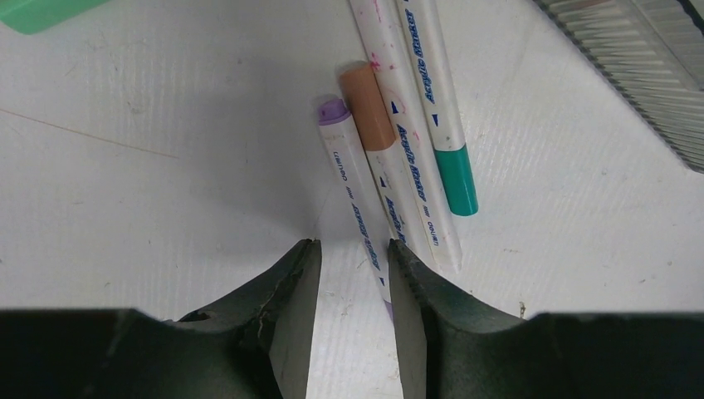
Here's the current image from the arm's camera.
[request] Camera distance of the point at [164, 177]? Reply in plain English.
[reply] Along the camera's viewing axis, the point at [164, 177] is 13.7 centimeters out.
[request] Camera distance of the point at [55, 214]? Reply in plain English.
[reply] Along the camera's viewing axis, the point at [55, 214] is 13.6 centimeters out.
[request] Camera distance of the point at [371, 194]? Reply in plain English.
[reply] Along the camera's viewing axis, the point at [371, 194] is 14.9 centimeters out.
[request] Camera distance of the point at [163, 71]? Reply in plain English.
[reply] Along the camera's viewing axis, the point at [163, 71] is 12.4 centimeters out.
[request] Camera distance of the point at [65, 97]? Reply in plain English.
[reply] Along the camera's viewing axis, the point at [65, 97] is 12.2 centimeters out.
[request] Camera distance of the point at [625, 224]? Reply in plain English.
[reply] Along the camera's viewing axis, the point at [625, 224] is 17.9 centimeters out.
